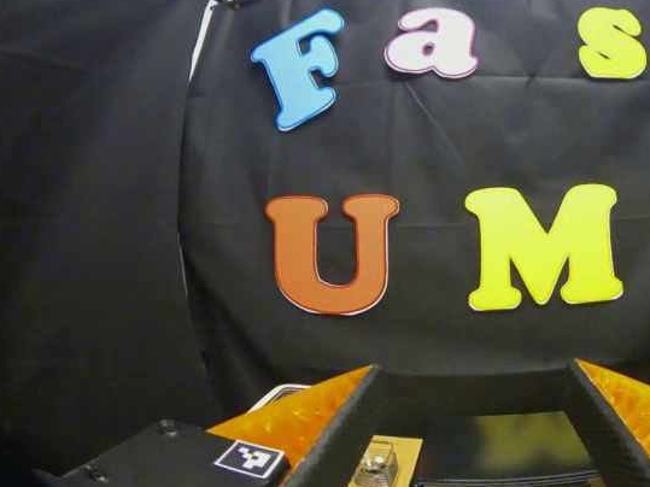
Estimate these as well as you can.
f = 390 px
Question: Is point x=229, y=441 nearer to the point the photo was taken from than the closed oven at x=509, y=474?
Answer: yes

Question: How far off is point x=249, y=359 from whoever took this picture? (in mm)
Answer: approximately 915 mm

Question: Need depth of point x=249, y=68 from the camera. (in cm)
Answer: approximately 96.0 cm

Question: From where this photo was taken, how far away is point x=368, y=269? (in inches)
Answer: approximately 31.6 in

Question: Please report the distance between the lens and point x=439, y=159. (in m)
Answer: approximately 0.776 m

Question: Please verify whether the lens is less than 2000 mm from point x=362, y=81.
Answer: yes

